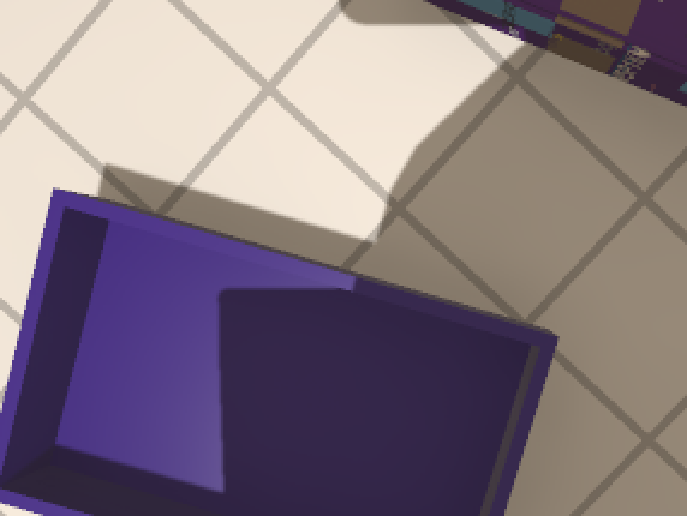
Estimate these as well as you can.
- Pick the farther one: the point at (27, 337) or the point at (39, 97).
A. the point at (39, 97)
B. the point at (27, 337)
- A
- Compute the depth of the tray at (265, 411) in camera coordinates.
A. 38.5 cm
B. 62.3 cm
C. 23.9 cm
D. 14.8 cm
- D
- 34 cm: is the point at (214, 397) farther than that from the camera?
A. No
B. Yes
- A
- How far is the point at (282, 190) from where the picture was taken?
A. 7.1 cm
B. 3.4 cm
C. 1.6 cm
D. 15.1 cm
- D
- what is distance between the point at (142, 6) and the tray at (265, 411)
A. 48.9 cm
B. 27.2 cm
C. 8.4 cm
D. 15.1 cm
- C
- Can you estimate how far the point at (368, 138) is from the point at (214, 397)?
A. 6.1 cm
B. 2.5 cm
C. 3.9 cm
- A
